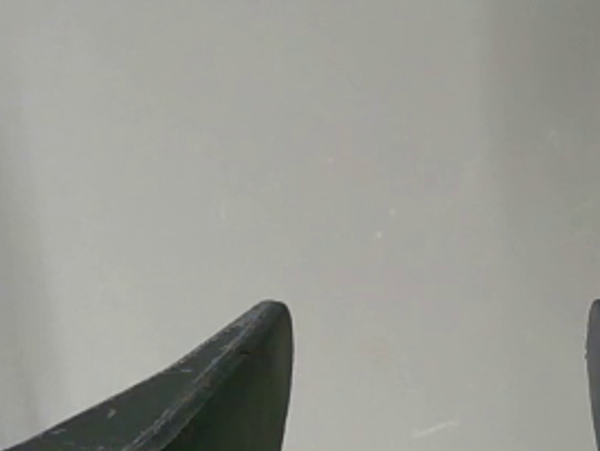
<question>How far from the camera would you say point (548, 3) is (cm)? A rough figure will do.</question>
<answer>Its depth is about 19 centimetres.</answer>
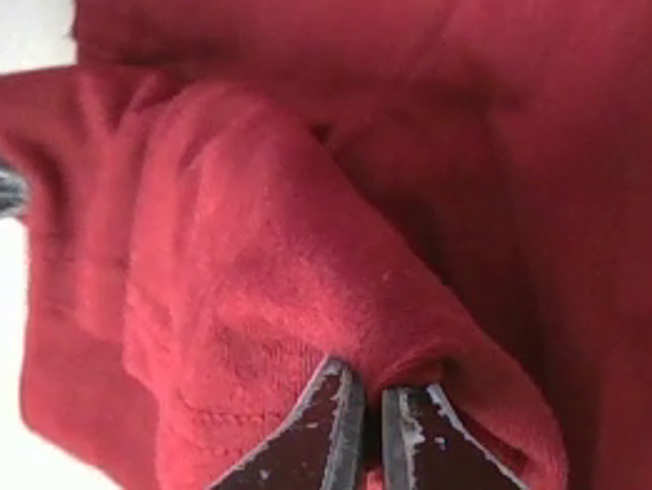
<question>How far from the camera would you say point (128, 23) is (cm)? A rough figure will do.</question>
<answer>Its depth is about 28 centimetres.</answer>
